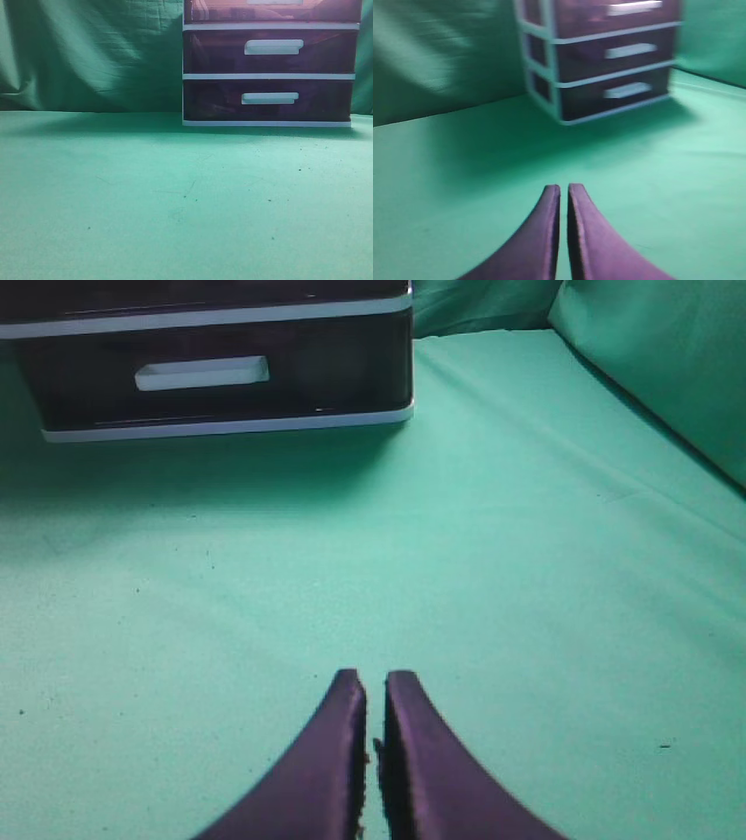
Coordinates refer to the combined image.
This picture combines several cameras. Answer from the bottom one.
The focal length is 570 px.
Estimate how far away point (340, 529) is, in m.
0.380
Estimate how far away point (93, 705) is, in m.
0.282
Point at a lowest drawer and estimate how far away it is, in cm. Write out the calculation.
Location: (211, 377)
Edges: (23, 374), (411, 349)
Size in pixels = √((411 - 23)² + (374 - 349)²) = 389 px
True size ≈ 31.6 cm
Distance from the camera = focal length × true size / size in pixels = 570 × 31.6 / 389 = 46.3 cm
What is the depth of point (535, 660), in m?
0.287
